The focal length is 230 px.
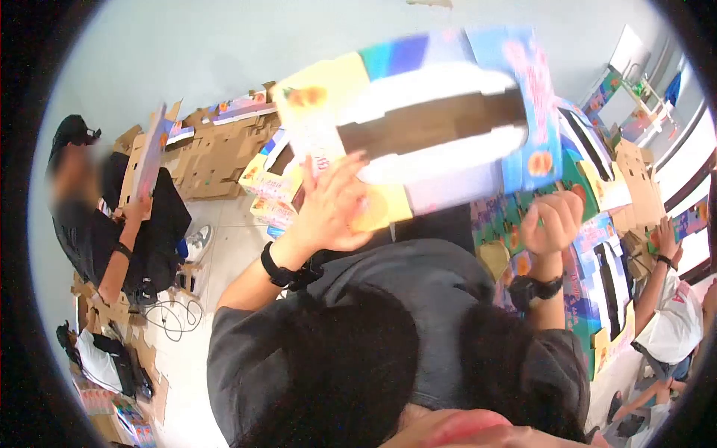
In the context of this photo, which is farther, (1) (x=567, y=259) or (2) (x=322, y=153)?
(1) (x=567, y=259)

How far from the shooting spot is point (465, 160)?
290 millimetres

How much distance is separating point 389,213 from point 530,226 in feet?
0.63

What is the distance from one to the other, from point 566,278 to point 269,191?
874 mm

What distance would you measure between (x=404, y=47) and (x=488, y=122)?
21.0 cm

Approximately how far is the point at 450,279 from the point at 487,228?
566 mm

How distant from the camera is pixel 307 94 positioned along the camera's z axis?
255 mm

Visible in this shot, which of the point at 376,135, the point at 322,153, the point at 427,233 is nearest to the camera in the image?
the point at 322,153

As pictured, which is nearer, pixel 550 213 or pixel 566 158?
pixel 550 213

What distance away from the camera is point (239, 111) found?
1.23 metres

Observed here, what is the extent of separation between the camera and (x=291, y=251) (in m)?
0.30

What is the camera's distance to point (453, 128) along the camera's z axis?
1.149 ft

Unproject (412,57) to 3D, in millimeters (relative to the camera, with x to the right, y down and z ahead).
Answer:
(44, -205, 230)

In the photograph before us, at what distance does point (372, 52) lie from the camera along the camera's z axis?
0.743 feet

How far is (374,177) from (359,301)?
6.61 inches

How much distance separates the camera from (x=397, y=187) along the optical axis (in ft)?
1.01

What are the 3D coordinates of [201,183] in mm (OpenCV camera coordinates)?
(-1060, -229, 1069)

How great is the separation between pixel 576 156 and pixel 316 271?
0.63m

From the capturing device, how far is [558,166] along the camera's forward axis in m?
0.28

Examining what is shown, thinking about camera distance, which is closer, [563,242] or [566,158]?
[563,242]

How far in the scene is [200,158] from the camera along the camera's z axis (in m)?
1.16

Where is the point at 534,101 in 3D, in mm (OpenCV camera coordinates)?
(222, -170, 232)

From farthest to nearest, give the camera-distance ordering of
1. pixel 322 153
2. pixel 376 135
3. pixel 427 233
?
pixel 427 233 → pixel 376 135 → pixel 322 153
